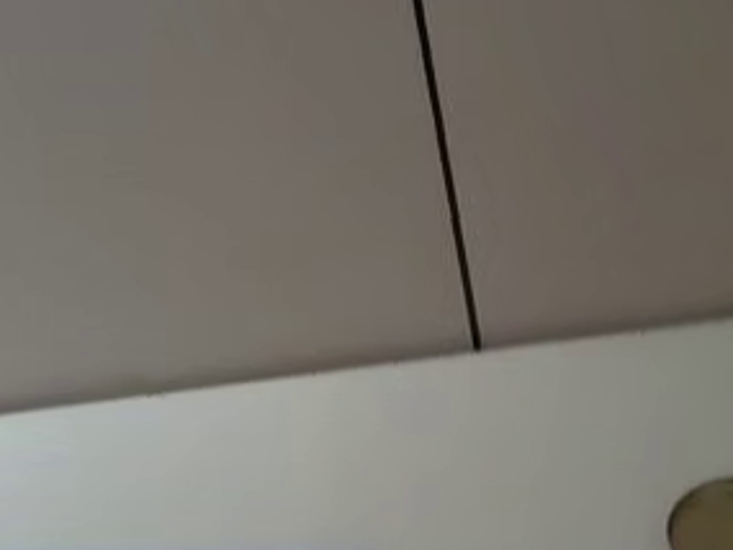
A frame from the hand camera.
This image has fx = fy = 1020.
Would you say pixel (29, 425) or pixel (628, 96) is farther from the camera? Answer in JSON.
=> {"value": "pixel (29, 425)"}
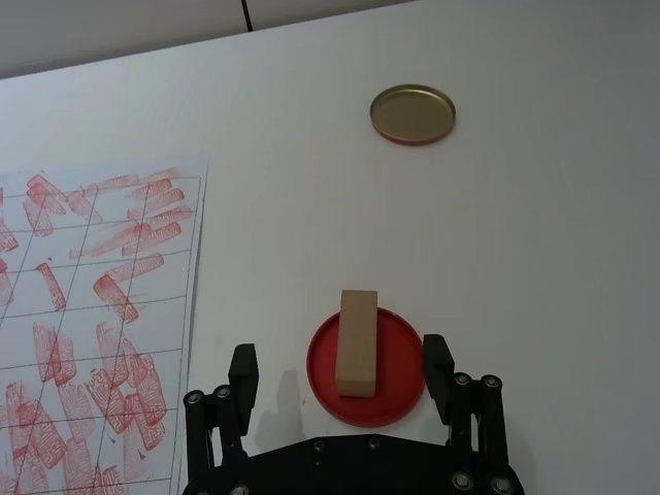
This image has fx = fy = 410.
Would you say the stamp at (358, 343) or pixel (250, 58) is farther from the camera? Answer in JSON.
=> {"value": "pixel (250, 58)"}
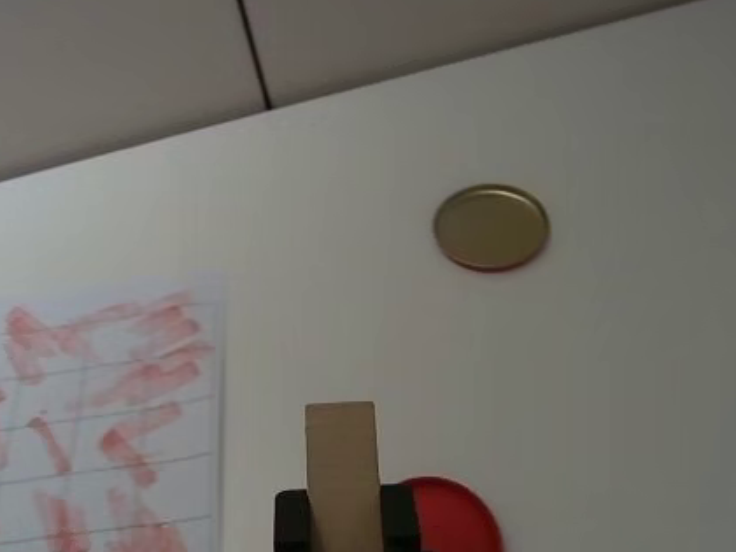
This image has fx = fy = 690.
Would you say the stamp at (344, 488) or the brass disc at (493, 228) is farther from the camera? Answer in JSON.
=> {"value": "brass disc"}
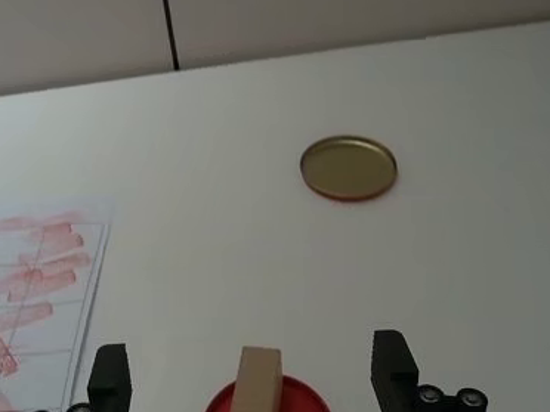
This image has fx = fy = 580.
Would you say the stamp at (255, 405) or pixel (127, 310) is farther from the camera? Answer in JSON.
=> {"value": "pixel (127, 310)"}
